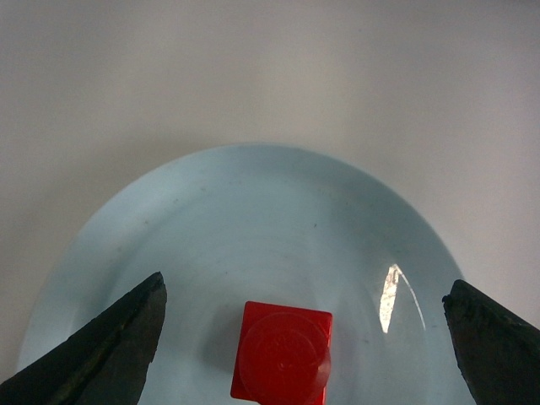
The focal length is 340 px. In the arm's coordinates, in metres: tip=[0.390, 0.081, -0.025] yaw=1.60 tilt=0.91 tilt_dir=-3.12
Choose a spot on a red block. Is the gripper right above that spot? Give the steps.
Red block: pixel (282, 367)
Where the gripper would land: (295, 306)
Offset right in the picture ≈ -0.007 m
Offset up in the picture ≈ -0.023 m
Picture right, in the arm's axes = (cos(yaw), sin(yaw)) = (cos(1.60), sin(1.60)) = (-0.029, 1.000)
Picture up, in the arm's axes = (-sin(yaw), cos(yaw)) = (-1.000, -0.029)
Move = offset right · picture right + offset up · picture up = -0.007 · (-0.029, 1.000) + (-0.023) · (-1.000, -0.029) = (0.023, -0.006) m
Target = tip + move = (0.390, 0.081) + (0.023, -0.006) = (0.413, 0.075) m
Distance to move = √(0.023² + (-0.006)²) = 0.024 m
Lined up (within 0.02 m)? 0.024 ≥ 0.02, so no
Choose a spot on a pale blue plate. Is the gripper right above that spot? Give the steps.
Pale blue plate: pixel (274, 224)
Where the gripper would land: (295, 306)
Offset right in the picture ≈ -0.011 m
Offset up in the picture ≈ 0.039 m
Picture right, in the arm's axes = (cos(yaw), sin(yaw)) = (cos(1.60), sin(1.60)) = (-0.029, 1.000)
Picture up, in the arm's axes = (-sin(yaw), cos(yaw)) = (-1.000, -0.029)
Move = offset right · picture right + offset up · picture up = -0.011 · (-0.029, 1.000) + 0.039 · (-1.000, -0.029) = (-0.039, -0.012) m
Target = tip + move = (0.390, 0.081) + (-0.039, -0.012) = (0.351, 0.069) m
Distance to move = √((-0.039)² + (-0.012)²) = 0.041 m
Lined up (within 0.02 m)? 0.041 ≥ 0.02, so no
